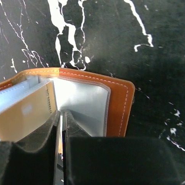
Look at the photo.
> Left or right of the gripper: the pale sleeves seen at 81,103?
right
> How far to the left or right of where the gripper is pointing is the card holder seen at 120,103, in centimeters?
4.2 centimeters right
